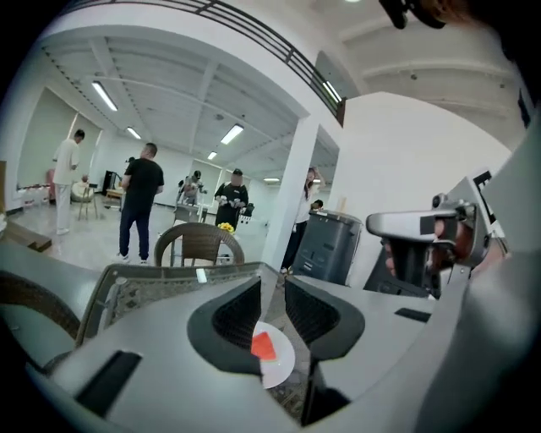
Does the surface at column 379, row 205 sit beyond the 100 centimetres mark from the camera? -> Yep
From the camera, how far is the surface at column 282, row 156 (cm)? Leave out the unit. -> 355.5
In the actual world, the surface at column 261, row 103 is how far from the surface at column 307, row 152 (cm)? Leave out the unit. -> 118.0
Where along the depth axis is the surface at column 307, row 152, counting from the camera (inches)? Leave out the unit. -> 60.2
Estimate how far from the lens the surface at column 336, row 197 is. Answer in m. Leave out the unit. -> 1.999
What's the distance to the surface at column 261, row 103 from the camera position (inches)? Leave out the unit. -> 65.7
